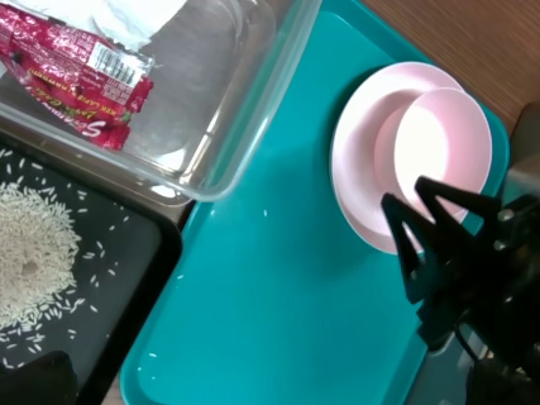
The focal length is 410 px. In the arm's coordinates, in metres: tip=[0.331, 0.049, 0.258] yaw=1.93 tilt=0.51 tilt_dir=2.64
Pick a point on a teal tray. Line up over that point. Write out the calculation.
Teal tray: at (276, 356)
Where the gripper would land: (146, 230)
Gap right in the image: about 0.116 m
Gap up in the image: about -0.129 m
Image right, in the arm's axes = (cos(yaw), sin(yaw)) = (cos(1.93), sin(1.93)) = (-0.352, 0.936)
Image up, in the arm's axes = (-sin(yaw), cos(yaw)) = (-0.936, -0.352)
Move = gap right * image right + gap up * image up = 0.116 * (-0.352, 0.936) + (-0.129) * (-0.936, -0.352) = (0.080, 0.154) m
Target = tip + move = (0.331, 0.049) + (0.080, 0.154) = (0.411, 0.203) m
Length of the move = sqrt(0.080^2 + 0.154^2) = 0.174 m
Lined up before moving (within 0.02 m)? 0.174 >= 0.02, so no
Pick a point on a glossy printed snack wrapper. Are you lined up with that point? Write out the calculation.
Glossy printed snack wrapper: at (85, 77)
Where the gripper would land: (146, 230)
Gap right in the image: about -0.041 m
Gap up in the image: about 0.109 m
Image right, in the arm's axes = (cos(yaw), sin(yaw)) = (cos(1.93), sin(1.93)) = (-0.352, 0.936)
Image up, in the arm's axes = (-sin(yaw), cos(yaw)) = (-0.936, -0.352)
Move = gap right * image right + gap up * image up = -0.041 * (-0.352, 0.936) + 0.109 * (-0.936, -0.352) = (-0.088, -0.077) m
Target = tip + move = (0.331, 0.049) + (-0.088, -0.077) = (0.243, -0.028) m
Length of the move = sqrt((-0.088)^2 + (-0.077)^2) = 0.117 m
Lined up (within 0.02 m)? 0.117 >= 0.02, so no
